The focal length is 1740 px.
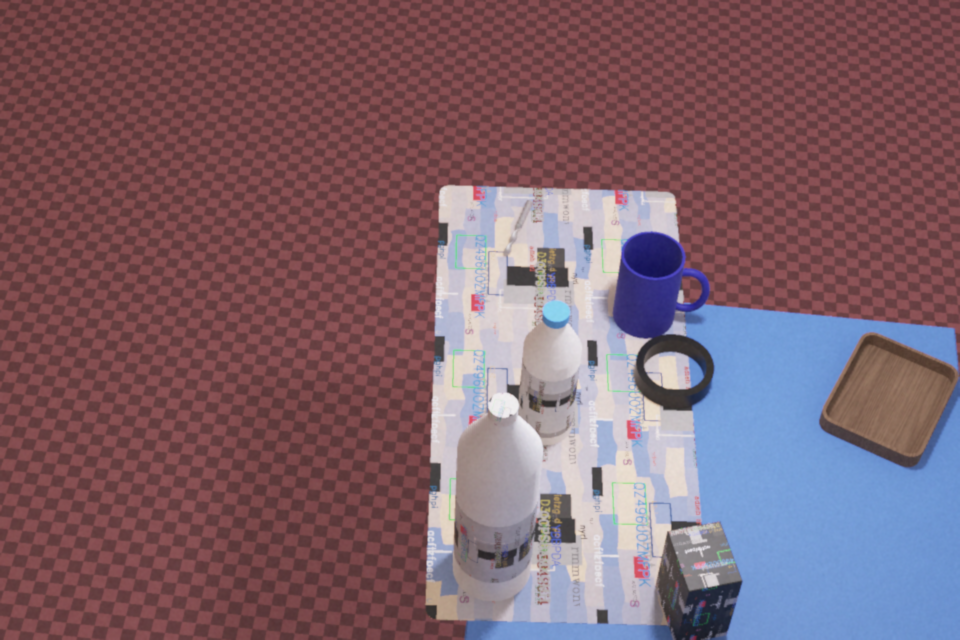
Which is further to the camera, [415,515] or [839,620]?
[415,515]

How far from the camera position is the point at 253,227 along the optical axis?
352.3 cm

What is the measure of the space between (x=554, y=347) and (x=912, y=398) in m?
0.49

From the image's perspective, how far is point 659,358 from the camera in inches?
84.67

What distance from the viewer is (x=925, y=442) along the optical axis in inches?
80.96

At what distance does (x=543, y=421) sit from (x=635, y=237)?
26.6 cm

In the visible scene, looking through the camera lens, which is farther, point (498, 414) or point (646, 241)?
point (646, 241)

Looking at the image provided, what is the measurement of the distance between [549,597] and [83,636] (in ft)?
4.16

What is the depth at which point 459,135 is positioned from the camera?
3704 millimetres

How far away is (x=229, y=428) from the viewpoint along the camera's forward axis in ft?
10.54

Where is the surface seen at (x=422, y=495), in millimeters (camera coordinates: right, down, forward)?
(-104, 316, 3134)

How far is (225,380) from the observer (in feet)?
10.76

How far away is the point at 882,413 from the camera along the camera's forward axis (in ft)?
6.91

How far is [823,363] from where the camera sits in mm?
2154

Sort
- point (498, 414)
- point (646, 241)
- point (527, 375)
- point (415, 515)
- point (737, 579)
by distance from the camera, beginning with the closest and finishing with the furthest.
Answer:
1. point (498, 414)
2. point (737, 579)
3. point (527, 375)
4. point (646, 241)
5. point (415, 515)

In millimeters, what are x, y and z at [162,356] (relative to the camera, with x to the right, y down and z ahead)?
(-605, 70, 3311)

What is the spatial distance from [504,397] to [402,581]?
1.36m
